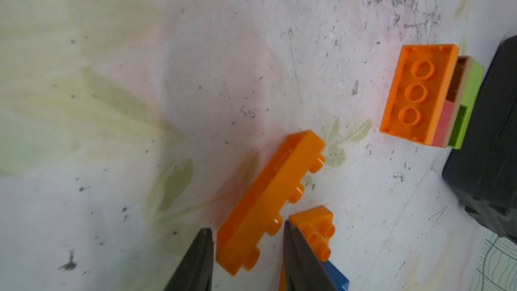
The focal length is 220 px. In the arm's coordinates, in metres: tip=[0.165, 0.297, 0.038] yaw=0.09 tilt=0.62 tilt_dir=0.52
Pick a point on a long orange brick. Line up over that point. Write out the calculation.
Long orange brick: at (270, 193)
Going straight down, the gripper lands at: (247, 240)
Offset right in the picture ≈ 0.011 m
Offset up in the picture ≈ 0.018 m
Picture right, in the arm's axes = (cos(yaw), sin(yaw)) = (cos(0.09), sin(0.09)) = (0.996, 0.090)
Picture up, in the arm's axes = (-sin(yaw), cos(yaw)) = (-0.090, 0.996)
Move = offset right · picture right + offset up · picture up = 0.011 · (0.996, 0.090) + 0.018 · (-0.090, 0.996) = (0.009, 0.019) m
Target = tip + move = (0.165, 0.297) + (0.009, 0.019) = (0.174, 0.316) m
Length of the move = √(0.009² + 0.019²) = 0.021 m
Lined up already (within 0.02 m)? 0.021 ≥ 0.02, so no
